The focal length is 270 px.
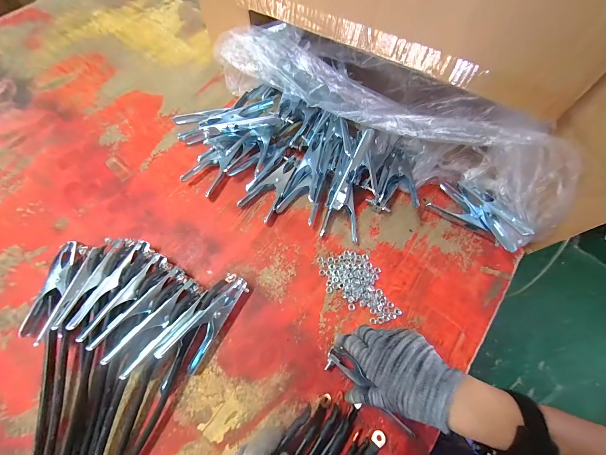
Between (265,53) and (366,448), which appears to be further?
(265,53)

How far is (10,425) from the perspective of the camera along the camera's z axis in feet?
1.09

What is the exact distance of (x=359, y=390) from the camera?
0.33m

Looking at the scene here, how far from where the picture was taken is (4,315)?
0.39m

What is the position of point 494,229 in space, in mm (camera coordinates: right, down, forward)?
(312, 4, 433)

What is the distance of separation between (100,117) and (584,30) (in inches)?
29.00

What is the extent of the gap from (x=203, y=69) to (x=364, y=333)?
24.90 inches

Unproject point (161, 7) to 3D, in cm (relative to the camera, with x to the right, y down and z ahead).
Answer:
(-35.9, -55.9, 67.4)

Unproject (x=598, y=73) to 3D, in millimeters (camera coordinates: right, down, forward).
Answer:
(301, -156, 270)

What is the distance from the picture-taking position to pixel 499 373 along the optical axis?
1.12m

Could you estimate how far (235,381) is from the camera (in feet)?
1.19

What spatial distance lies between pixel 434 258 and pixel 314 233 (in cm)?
20.3

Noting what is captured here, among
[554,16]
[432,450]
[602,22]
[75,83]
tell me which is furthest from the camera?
[75,83]

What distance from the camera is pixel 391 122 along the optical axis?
0.39m

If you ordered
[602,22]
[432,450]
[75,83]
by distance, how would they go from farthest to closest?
1. [75,83]
2. [432,450]
3. [602,22]

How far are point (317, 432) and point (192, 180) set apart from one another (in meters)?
0.43

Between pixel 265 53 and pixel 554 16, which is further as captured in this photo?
pixel 265 53

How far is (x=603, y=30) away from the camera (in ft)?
0.82

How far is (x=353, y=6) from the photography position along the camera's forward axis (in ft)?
1.36

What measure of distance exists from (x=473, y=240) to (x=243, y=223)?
1.303ft

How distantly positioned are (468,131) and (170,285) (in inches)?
17.99

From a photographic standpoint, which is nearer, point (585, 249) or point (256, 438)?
point (256, 438)

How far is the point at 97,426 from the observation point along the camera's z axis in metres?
0.33
